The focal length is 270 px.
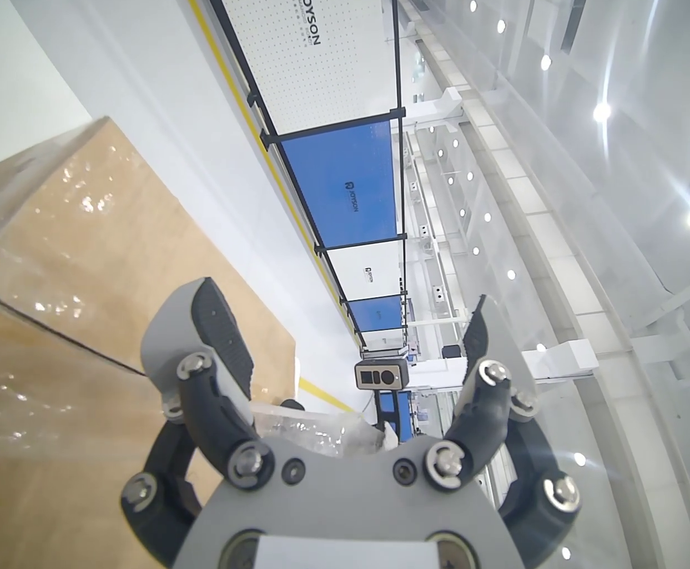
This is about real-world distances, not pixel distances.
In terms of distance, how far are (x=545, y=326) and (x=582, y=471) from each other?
273.9 cm

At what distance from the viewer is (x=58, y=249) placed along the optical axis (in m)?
0.112

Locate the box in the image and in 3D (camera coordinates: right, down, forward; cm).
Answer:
(71, 259), at (-12.6, -1.2, 11.7)

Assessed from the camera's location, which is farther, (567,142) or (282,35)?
(567,142)

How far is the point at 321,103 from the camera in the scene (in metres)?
1.916

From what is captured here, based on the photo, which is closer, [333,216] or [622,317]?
[333,216]

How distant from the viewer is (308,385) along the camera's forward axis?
8.410ft

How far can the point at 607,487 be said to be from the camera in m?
4.033

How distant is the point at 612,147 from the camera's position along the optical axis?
3641mm

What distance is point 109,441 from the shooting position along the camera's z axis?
0.125m

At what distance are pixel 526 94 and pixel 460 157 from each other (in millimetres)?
2191

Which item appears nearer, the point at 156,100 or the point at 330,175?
the point at 156,100

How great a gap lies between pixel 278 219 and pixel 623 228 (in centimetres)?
523.7

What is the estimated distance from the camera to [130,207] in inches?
5.93

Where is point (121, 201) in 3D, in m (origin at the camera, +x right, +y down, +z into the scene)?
(-0.126, -0.047, 0.145)

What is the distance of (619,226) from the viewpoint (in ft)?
12.911

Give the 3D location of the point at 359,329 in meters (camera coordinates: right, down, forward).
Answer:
(0.272, 0.826, 4.853)

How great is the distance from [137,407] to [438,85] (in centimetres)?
936.0
